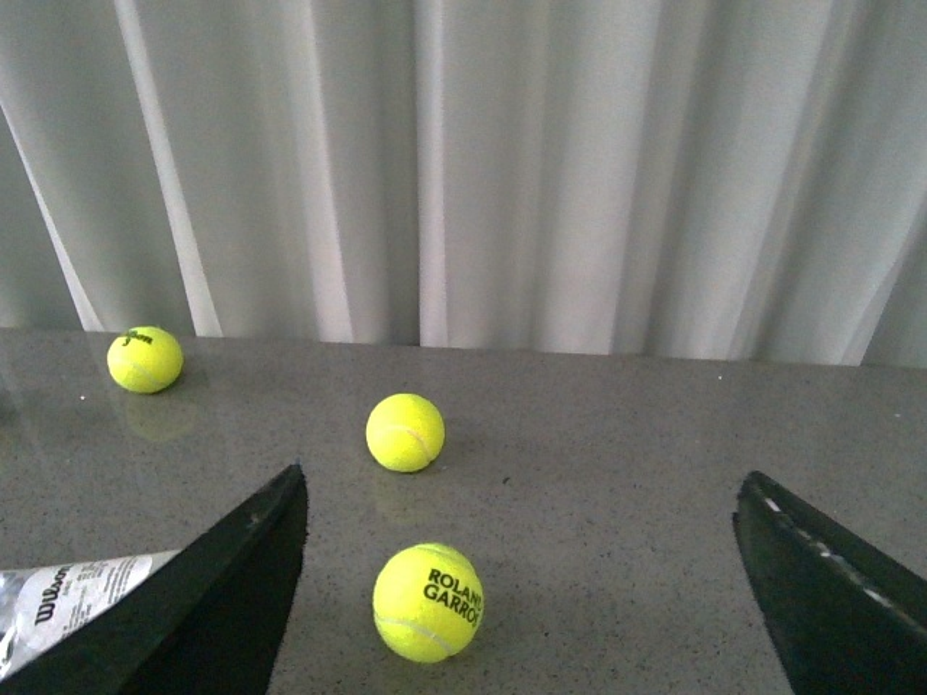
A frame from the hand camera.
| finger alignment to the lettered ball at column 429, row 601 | 28 millimetres to the left / 207 millimetres down. |
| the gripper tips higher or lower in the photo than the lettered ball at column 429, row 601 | Higher. |
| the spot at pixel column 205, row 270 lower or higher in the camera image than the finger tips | Higher. |
